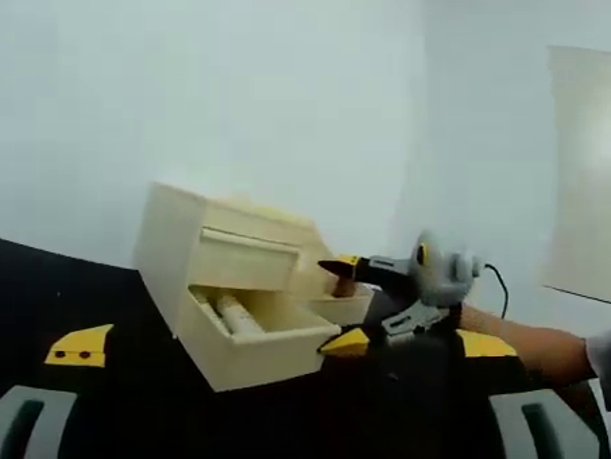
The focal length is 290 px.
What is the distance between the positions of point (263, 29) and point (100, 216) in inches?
17.79

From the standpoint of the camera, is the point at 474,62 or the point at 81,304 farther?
the point at 474,62

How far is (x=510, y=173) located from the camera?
26.31 inches

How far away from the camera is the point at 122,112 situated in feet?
1.091

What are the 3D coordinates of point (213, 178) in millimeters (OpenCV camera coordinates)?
(-156, -85, 465)

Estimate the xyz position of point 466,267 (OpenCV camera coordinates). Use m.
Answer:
(0.165, 0.042, 0.258)

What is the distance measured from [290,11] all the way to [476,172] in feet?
2.217

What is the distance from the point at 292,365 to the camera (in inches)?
9.42

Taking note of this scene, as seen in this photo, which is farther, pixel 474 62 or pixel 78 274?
pixel 474 62

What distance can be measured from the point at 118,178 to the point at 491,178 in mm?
909

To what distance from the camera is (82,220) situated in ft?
1.074

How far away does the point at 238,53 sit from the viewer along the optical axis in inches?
17.06

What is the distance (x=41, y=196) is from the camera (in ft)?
0.896

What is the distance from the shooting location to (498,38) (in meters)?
0.661

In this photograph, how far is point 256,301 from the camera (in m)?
0.349

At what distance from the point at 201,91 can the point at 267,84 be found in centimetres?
13.8

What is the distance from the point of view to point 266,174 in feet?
1.766

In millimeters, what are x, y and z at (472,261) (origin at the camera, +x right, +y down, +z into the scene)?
(172, 35, 257)

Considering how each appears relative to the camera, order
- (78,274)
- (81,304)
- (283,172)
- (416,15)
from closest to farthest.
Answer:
(81,304) < (78,274) < (283,172) < (416,15)

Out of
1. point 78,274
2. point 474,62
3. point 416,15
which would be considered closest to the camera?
point 78,274

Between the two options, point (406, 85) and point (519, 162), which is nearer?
point (519, 162)

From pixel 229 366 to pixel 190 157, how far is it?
347 mm

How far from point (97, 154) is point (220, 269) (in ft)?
0.863
